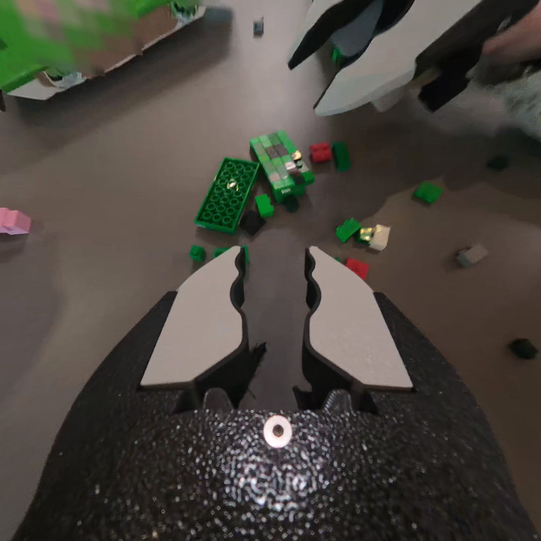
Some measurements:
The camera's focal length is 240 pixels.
* **point (318, 280) z distance from camera:** 10 cm
* **dist point (149, 366) to point (209, 448):** 3 cm
* **lens-to-point (532, 329) distance:** 16 cm
* **deeper of point (209, 448) and point (107, 248):** Point (107, 248)
* **point (312, 296) depth (from camera):** 10 cm
* **camera-to-point (493, 438) distance:** 5 cm
* **point-to-point distance point (493, 438)–point (107, 248):** 22 cm
